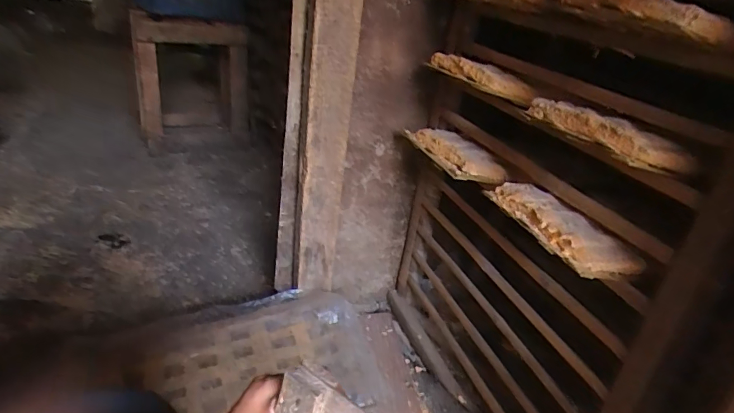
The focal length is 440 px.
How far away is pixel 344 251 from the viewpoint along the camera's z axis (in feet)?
3.656

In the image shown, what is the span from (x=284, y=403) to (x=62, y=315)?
1.103 m

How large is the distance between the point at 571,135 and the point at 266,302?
0.732 m

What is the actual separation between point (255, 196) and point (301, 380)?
1.484 meters

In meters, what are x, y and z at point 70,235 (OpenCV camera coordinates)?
(-0.959, 0.093, 1.439)

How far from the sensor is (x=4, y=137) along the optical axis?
2.185 metres

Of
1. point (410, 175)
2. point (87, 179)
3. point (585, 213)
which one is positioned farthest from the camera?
point (87, 179)

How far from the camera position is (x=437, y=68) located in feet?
2.878

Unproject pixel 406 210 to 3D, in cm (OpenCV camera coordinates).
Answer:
(9.6, 0.9, 108.7)

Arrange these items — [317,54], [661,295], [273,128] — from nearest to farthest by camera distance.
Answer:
[661,295]
[317,54]
[273,128]

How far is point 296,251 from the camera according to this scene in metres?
1.018

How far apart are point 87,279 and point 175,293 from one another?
0.869 feet

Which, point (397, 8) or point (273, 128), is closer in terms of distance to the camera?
point (397, 8)

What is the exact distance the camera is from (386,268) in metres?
1.161

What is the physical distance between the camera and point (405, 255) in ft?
3.749

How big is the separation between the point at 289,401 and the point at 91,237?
1.439 metres

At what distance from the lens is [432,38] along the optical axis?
0.927 m

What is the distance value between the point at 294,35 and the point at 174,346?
67.7 centimetres

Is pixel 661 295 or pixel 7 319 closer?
pixel 661 295

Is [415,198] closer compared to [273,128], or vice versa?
[415,198]

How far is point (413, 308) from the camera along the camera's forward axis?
3.793 ft

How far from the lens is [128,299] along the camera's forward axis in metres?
1.215

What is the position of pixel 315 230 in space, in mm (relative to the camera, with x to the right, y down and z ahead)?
(-117, 56, 1021)
